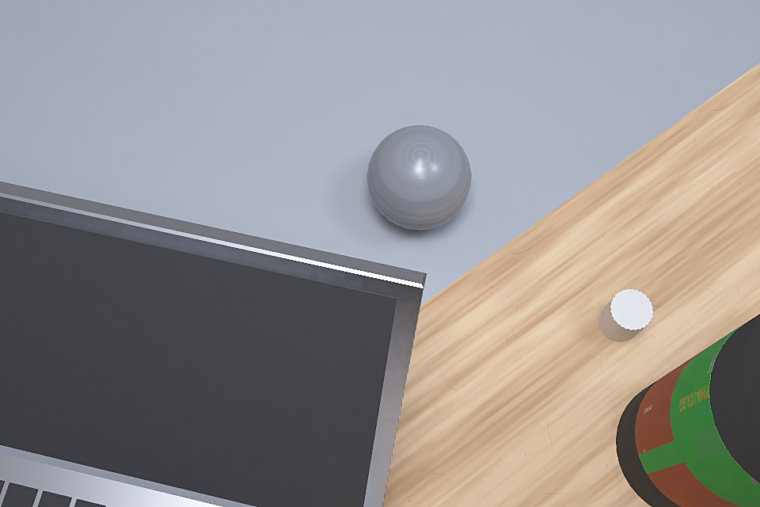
How far does the cap at pixel column 625, row 315 lie from the point of view of this shot in cm? Number only.
48.3
How far from the camera would you say the ball at pixel column 419, row 177 is in cm? Number only.
47.9
Along the viewing direction, how far away is the spot at column 256, row 86 in cm? Number only.
56.4
